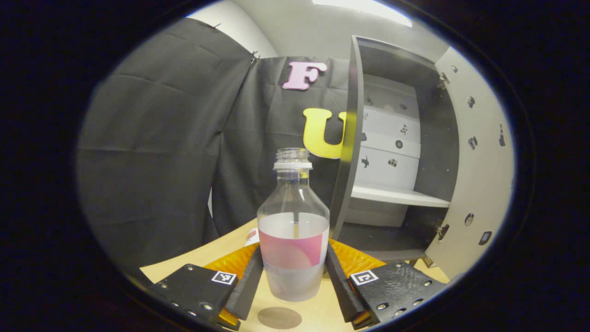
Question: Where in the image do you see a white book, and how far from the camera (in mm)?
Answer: I can't answer that: there isn't a white book in the photo.

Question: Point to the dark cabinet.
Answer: <392, 139>

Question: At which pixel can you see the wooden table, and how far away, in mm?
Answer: <228, 248>, 443 mm

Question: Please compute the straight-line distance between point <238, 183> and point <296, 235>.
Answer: About 934 mm.

